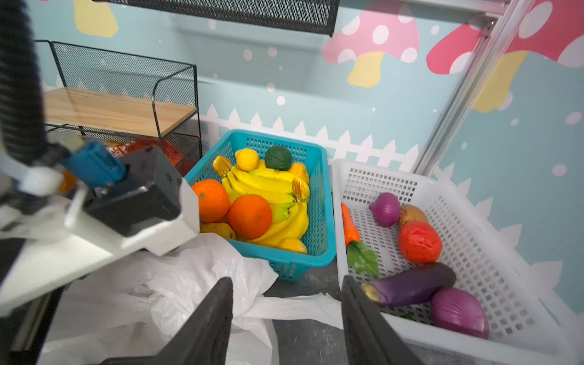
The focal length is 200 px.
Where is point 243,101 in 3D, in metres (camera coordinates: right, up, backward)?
(-0.111, 0.177, -0.527)

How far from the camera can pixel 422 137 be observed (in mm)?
514

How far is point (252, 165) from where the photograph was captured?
1.605ft

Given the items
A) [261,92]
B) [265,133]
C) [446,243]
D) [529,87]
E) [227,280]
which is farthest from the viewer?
[265,133]

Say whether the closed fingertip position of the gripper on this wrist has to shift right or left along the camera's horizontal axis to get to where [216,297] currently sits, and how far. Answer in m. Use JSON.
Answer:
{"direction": "left", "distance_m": 0.026}

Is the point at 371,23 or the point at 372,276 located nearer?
the point at 372,276

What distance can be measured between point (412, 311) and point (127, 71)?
2.585 ft

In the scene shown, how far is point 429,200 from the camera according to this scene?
0.48m

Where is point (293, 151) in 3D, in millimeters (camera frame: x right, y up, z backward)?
(16, 59, -555)

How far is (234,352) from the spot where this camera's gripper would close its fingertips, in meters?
0.14

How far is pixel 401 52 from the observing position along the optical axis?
435 millimetres

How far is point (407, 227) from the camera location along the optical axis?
1.305 feet

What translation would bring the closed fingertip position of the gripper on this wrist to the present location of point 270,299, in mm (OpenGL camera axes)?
(-15, -64, -106)

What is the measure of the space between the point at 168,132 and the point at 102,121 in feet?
0.35

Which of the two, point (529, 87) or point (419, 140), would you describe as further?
point (419, 140)

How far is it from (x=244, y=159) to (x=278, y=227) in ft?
0.59

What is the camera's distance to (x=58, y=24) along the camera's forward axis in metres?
0.49

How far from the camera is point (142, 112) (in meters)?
0.40

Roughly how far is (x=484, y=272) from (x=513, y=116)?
24.9 centimetres

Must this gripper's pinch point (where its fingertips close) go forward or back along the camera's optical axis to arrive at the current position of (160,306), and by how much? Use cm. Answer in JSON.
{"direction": "forward", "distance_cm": 8.0}

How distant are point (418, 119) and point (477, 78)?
120mm

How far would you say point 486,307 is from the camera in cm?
31.0

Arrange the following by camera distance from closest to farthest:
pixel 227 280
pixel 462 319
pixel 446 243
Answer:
pixel 227 280, pixel 462 319, pixel 446 243

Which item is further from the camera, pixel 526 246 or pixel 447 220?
pixel 447 220

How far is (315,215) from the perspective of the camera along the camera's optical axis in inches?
15.34

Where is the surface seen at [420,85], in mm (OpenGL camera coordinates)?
(300, 189, -460)

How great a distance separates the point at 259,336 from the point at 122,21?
654mm
